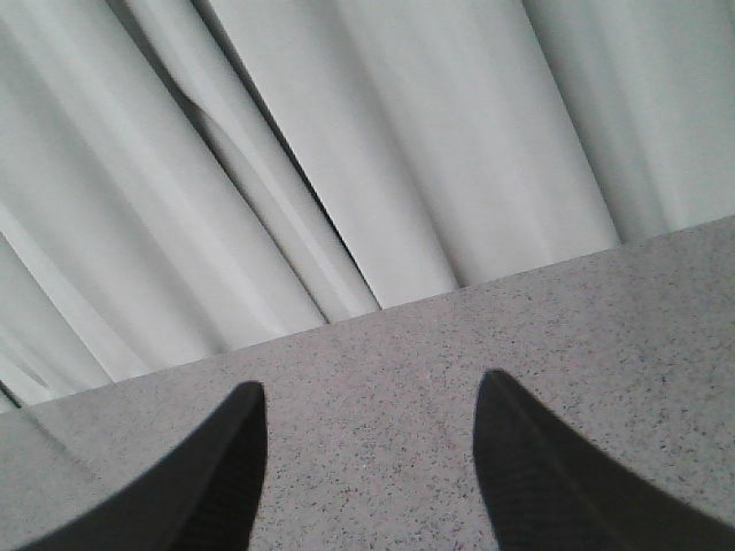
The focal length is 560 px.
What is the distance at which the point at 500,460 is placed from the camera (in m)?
0.097

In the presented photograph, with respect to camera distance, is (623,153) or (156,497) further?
(623,153)

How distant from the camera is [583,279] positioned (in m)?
0.524

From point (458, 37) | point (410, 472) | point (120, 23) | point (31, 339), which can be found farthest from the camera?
point (31, 339)

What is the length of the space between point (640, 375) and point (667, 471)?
0.270 feet

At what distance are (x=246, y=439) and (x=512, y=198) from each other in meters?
0.499

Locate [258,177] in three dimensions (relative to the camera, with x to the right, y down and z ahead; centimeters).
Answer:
(-12.2, -9.3, 60.6)

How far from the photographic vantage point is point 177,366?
2.531ft

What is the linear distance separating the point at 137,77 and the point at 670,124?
0.507 meters

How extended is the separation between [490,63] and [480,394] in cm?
43.5

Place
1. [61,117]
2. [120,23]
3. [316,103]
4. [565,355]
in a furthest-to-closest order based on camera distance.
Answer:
[61,117], [120,23], [316,103], [565,355]

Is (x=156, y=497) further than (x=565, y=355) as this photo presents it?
No

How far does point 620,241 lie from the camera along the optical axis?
552 mm

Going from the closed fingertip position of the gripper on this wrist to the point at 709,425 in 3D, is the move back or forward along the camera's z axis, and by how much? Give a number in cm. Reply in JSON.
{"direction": "forward", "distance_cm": 22.6}

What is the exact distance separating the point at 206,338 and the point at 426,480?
44.2cm

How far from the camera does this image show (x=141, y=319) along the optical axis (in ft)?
2.440

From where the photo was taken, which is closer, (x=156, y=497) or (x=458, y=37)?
(x=156, y=497)

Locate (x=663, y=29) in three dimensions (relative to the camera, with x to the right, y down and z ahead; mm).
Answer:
(229, -185, 447)

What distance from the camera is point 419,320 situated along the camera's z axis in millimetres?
592

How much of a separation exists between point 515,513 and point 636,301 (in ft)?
1.388

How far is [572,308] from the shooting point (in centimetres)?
49.7

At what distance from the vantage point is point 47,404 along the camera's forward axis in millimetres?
870

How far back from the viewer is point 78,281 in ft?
2.357

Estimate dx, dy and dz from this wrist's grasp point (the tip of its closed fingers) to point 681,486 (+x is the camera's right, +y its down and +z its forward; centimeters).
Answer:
(17.4, 9.4, 20.2)

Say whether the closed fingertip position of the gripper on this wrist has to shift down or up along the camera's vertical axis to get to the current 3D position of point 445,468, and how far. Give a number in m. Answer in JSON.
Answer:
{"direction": "down", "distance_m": 0.116}

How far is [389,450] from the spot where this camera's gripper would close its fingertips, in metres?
0.352

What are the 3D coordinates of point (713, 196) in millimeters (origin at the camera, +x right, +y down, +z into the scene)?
(302, -59, 501)
